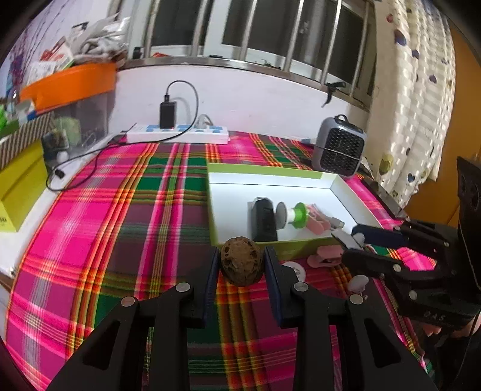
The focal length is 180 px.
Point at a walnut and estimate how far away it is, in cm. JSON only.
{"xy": [241, 257], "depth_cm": 10.5}
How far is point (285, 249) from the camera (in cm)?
17.4
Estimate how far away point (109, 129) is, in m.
0.438
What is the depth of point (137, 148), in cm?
35.7
